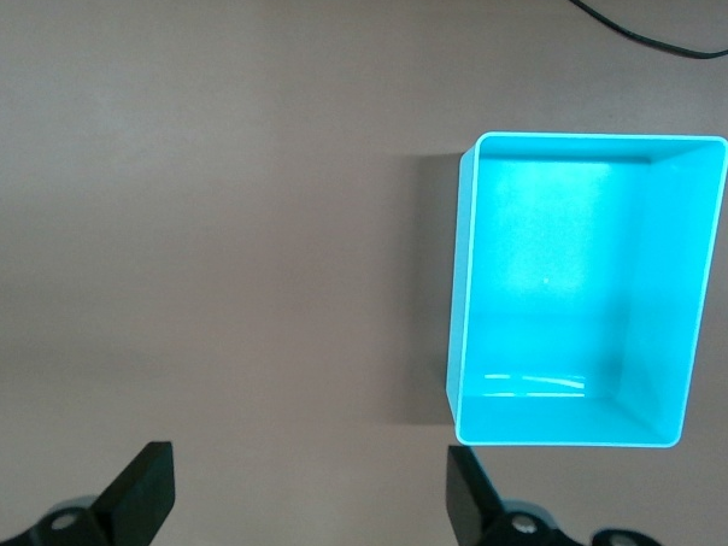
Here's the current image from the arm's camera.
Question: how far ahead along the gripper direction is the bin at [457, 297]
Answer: about 36.3 centimetres

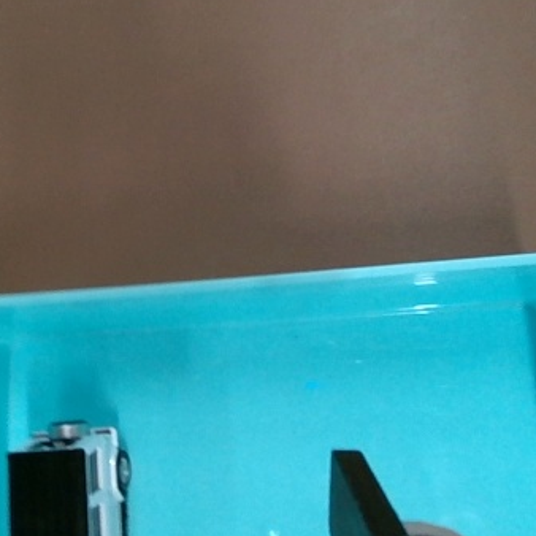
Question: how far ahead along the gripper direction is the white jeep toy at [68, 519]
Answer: about 12.4 centimetres

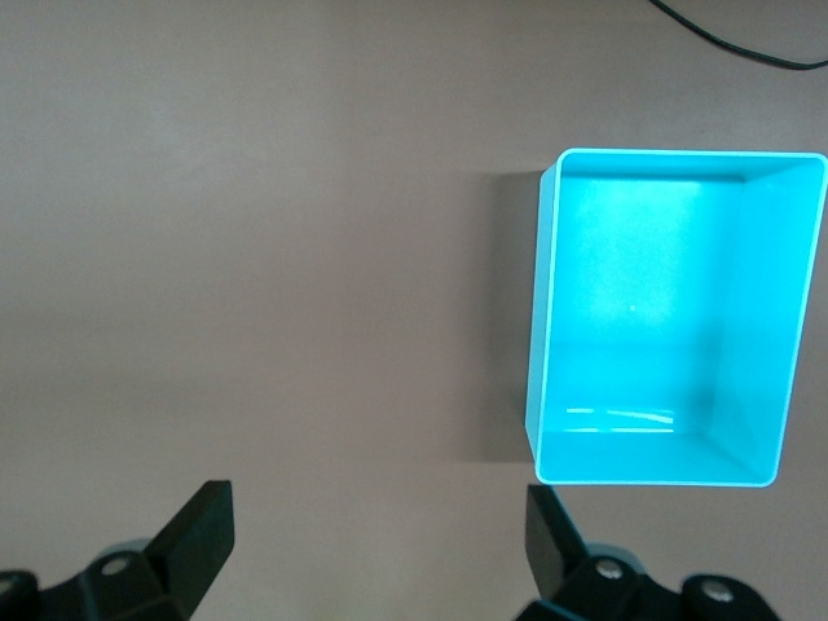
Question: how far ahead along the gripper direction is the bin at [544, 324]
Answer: about 32.8 centimetres

